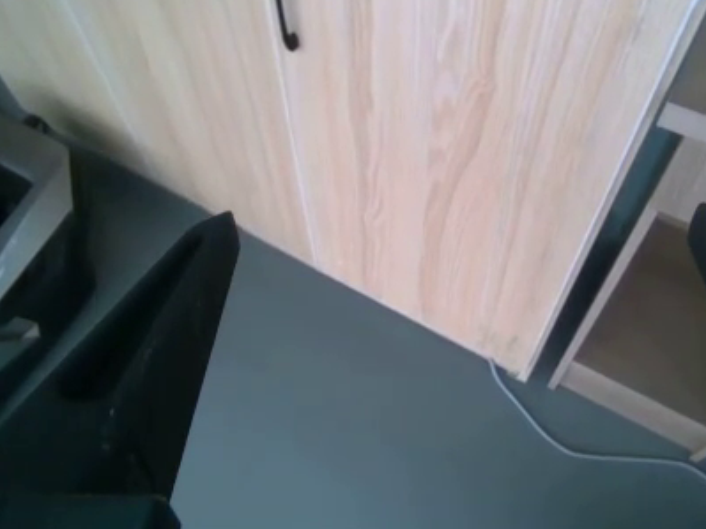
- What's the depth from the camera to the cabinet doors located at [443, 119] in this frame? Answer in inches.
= 26.0
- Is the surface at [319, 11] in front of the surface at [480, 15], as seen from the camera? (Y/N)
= N
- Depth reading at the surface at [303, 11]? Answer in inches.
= 25.7
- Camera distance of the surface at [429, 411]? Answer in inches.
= 41.6
